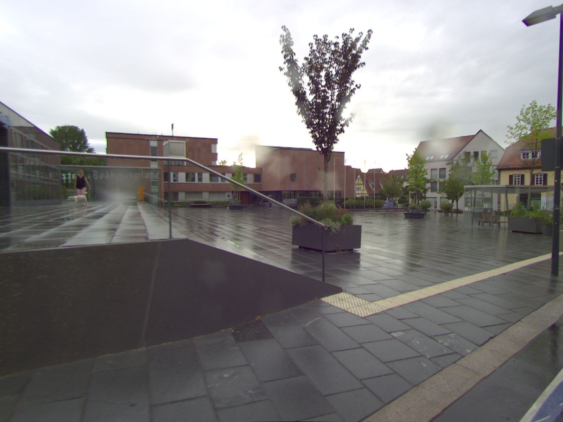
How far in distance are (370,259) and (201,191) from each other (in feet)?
183

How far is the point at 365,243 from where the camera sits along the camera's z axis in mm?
12358

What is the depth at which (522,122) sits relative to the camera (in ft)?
65.2

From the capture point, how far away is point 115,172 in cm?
4161

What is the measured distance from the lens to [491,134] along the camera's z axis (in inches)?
2705

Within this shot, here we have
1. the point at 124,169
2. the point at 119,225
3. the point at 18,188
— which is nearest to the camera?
the point at 119,225

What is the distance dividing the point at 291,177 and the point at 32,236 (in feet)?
177

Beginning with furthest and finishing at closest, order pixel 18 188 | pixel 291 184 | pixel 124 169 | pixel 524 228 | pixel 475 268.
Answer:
1. pixel 291 184
2. pixel 124 169
3. pixel 524 228
4. pixel 18 188
5. pixel 475 268

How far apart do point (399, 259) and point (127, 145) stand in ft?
163

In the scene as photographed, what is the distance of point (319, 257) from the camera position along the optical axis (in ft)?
28.8

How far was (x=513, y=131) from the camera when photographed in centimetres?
2029

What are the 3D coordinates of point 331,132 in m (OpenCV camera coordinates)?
(1.43, -2.16, 9.92)

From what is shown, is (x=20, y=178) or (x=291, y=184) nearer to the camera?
(x=20, y=178)

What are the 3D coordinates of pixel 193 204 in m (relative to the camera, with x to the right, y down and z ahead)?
(-12.67, -0.87, 51.12)

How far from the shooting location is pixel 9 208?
14.5 metres

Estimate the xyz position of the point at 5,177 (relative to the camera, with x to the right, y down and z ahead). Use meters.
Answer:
(-11.04, -1.31, 14.43)

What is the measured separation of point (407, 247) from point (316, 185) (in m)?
48.3

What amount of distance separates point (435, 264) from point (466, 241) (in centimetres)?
706

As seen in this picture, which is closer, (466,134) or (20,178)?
(20,178)

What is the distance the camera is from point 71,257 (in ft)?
11.1

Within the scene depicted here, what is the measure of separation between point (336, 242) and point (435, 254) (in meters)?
2.94

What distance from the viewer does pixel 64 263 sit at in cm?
336
